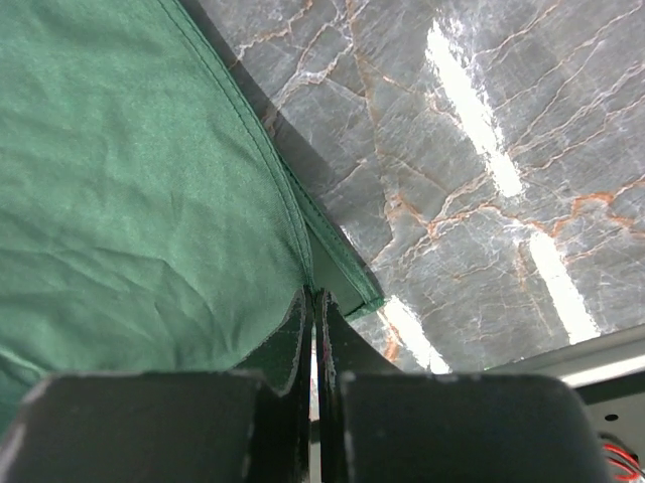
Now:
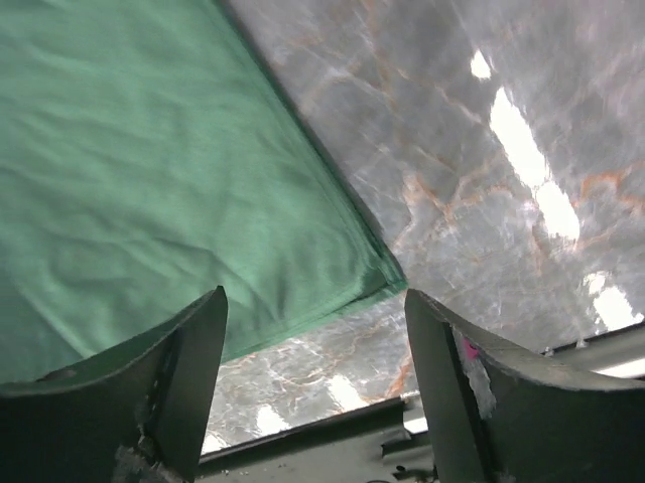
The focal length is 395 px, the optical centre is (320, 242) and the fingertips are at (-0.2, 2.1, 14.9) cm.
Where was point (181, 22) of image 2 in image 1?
out of view
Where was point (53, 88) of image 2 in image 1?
out of view
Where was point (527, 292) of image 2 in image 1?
[508, 306]
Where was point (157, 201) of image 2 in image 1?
[94, 205]
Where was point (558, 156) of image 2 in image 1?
[553, 173]
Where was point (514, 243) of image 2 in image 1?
[499, 259]
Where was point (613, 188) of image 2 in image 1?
[604, 206]
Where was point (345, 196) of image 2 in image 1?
[319, 211]
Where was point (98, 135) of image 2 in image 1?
[13, 127]
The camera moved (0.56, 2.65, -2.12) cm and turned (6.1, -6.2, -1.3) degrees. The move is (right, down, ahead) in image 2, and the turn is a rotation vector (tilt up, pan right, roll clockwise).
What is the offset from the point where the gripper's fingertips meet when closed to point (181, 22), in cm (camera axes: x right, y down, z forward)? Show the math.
Same point in image 1: out of view, so can't triangulate
Depth ≈ 16.8 cm
Right of the camera ≈ -6.0 cm
Down from the camera ≈ -9.5 cm
From the fingertips = (right, down, depth) - fingertips = (-6.0, -9.5, 16.8) - (-0.2, 2.1, 14.9) = (-5.8, -11.6, 1.9) cm
Between the fingers? no
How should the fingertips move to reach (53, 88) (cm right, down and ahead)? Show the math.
Same point in image 1: out of view, so can't triangulate
Depth ≈ 19.8 cm
Right of the camera ≈ -13.6 cm
Down from the camera ≈ -7.9 cm
From the fingertips = (right, down, depth) - fingertips = (-13.6, -7.9, 19.8) - (-0.2, 2.1, 14.9) = (-13.4, -10.0, 4.9) cm
Between the fingers? no
